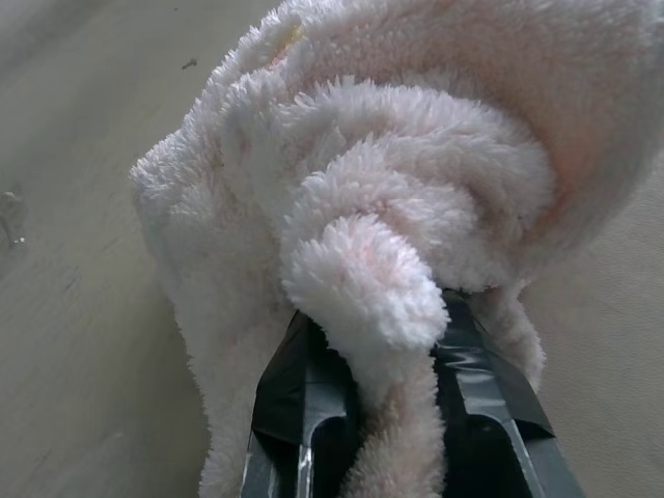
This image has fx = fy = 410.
**In terms of depth, which comes first from the camera: the spot at (103,352) or the spot at (311,80)?**
the spot at (311,80)

**What is the distance between the camera and the spot at (165,225)? Roughly is fine.**
107 millimetres

**Estimate the real-world distance between the spot at (468,336) and the spot at (64,341). Roughly is fine.**
152 millimetres

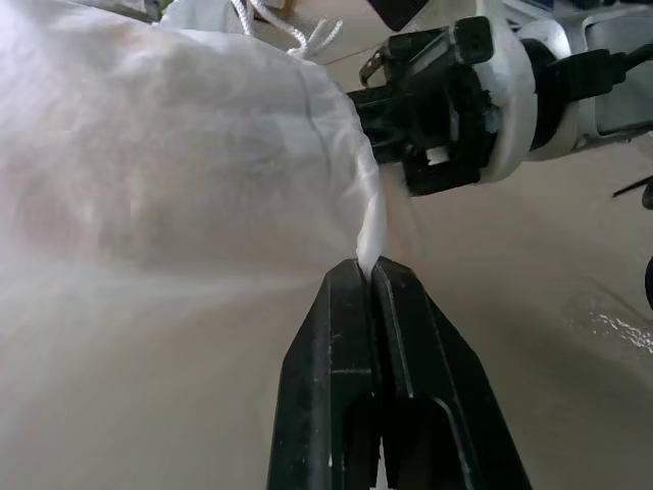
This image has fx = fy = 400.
**In terms of depth, which comes first from the camera: the spot at (217,97) or the spot at (458,53)?**
the spot at (217,97)

**What is the distance between the camera and the spot at (244,211)? Roughly is fine.**
108 millimetres

**Estimate the real-world distance between the spot at (458,53) and the spot at (336,119). Roughly is fine.**
57 millimetres

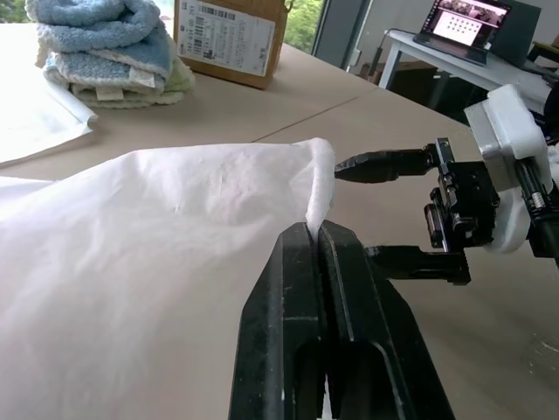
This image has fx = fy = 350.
**In terms of depth, which comes first from the camera: the spot at (284,82) or the spot at (533,143)?**
the spot at (533,143)

**What is the distance between the camera and the spot at (275,108)? Roughly is fine.**
439 millimetres

**Estimate the real-world distance between the spot at (367,170) and the spot at (351,243). Roughly is fine.**
181 millimetres

